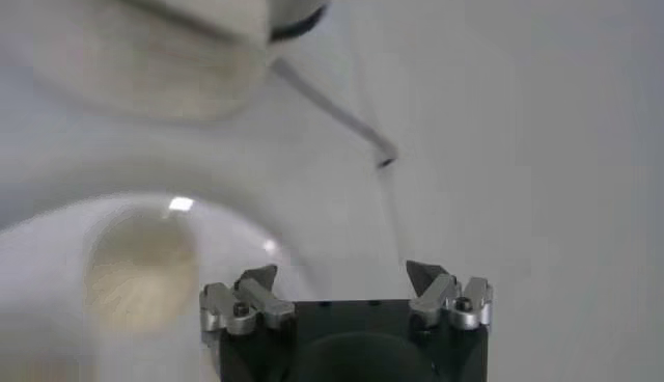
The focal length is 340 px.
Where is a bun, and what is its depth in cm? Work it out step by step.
Pixel: (140, 272)
Edge pixels: (141, 209), (141, 332)
Span in pixels = 332 - 209 = 123 px
Actual span ≈ 10.1 cm
Distance from the camera = focal length * actual span / span in pixels = 340 * 10.1 / 123 = 27.9 cm
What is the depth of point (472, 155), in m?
0.529
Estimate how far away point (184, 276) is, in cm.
30.8
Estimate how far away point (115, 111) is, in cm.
33.2
